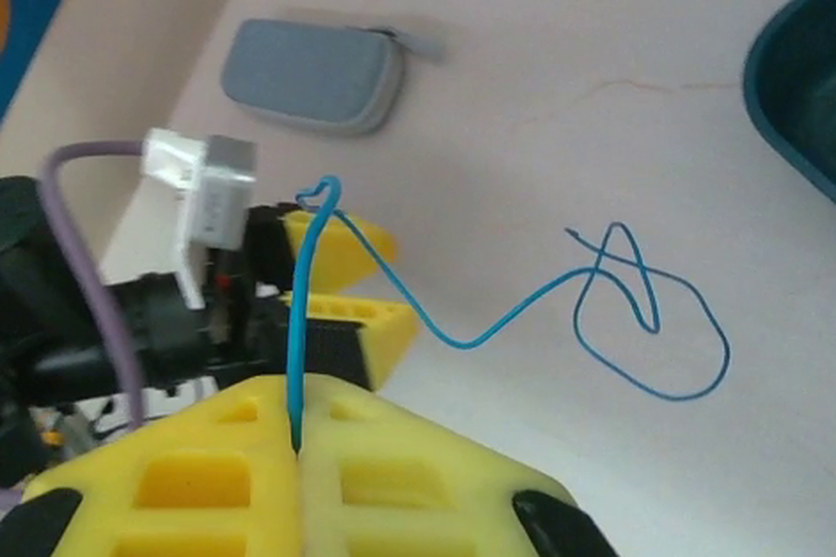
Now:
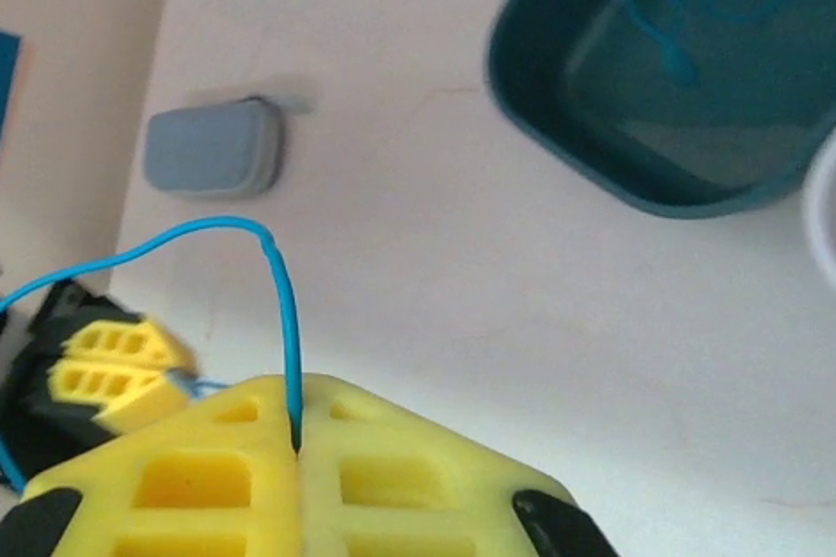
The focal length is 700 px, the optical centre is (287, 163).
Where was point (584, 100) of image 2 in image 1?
[821, 138]
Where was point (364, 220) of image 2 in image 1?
[487, 199]
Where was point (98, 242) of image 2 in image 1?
[133, 131]
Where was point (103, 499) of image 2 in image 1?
on the gripper
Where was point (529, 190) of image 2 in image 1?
[717, 219]
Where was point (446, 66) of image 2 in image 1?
[637, 57]
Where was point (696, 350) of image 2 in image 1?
out of view
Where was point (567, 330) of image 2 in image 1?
[731, 385]
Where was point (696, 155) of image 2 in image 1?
out of view
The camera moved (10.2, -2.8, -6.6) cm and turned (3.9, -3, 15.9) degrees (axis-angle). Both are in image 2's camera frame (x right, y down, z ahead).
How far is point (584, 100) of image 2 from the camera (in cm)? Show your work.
In image 1: (821, 138)
Lens distortion: small
Without the rotation = (821, 138) rotated by (-3.9, 3, -15.9) degrees = (855, 29)
Shift in x = 855 − 584 = 271 px
Pixels from centre = 855 − 287 = 568 px
Depth = (focal length × move right − pixels from centre × move ahead) / shift = (700 × 10.2 − 568 × (-6.6)) / 271 = (7140 − (-3748.8)) / 271 = 10888.8 / 271 = 40.2 cm
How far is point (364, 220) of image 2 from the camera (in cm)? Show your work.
In image 1: (487, 199)
Lens distortion: small
Without the rotation = (487, 199) rotated by (-3.9, 3, -15.9) degrees = (536, 185)
Shift in x = 536 − 364 = 172 px
Pixels from centre = 536 − 287 = 249 px
Depth = (focal length × move right − pixels from centre × move ahead) / shift = (700 × 10.2 − 249 × (-6.6)) / 172 = (7140 − (-1643.4)) / 172 = 8783.4 / 172 = 51.1 cm
